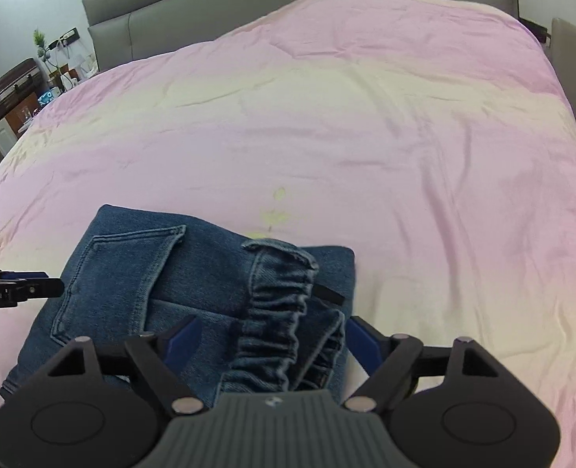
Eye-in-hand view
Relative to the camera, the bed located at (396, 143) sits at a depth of 32.1cm.
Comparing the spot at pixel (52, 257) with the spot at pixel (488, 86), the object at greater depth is the spot at pixel (488, 86).
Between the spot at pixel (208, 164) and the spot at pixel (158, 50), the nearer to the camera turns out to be the spot at pixel (208, 164).
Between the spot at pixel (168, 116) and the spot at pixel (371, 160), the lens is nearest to the spot at pixel (371, 160).
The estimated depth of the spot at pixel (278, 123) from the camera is 38.4cm.
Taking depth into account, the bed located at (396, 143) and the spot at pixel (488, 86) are 25.8cm apart.
